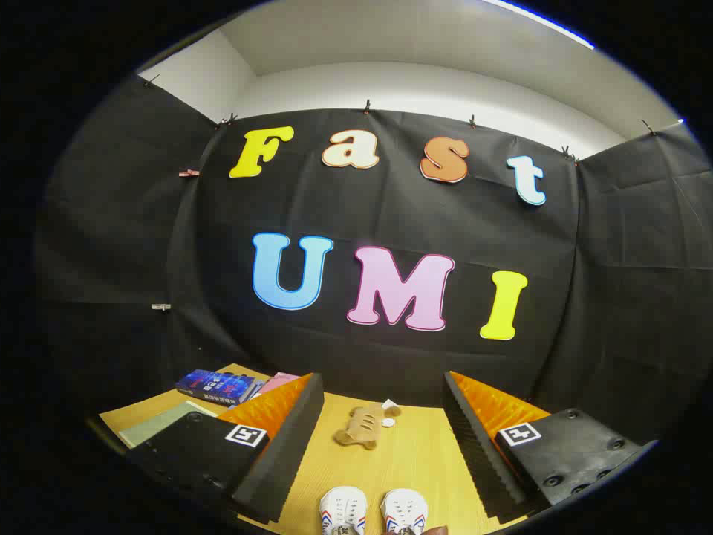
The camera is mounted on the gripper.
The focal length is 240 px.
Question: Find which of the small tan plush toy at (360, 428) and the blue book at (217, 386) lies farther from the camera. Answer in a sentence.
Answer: The blue book is the farther one.

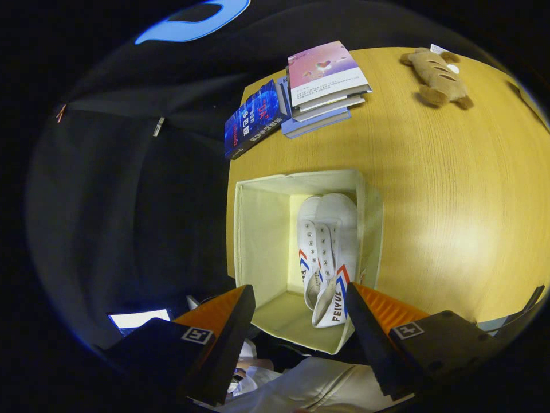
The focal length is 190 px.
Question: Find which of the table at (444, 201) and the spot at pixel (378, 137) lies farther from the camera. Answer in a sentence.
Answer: The spot at pixel (378, 137) is the farther one.

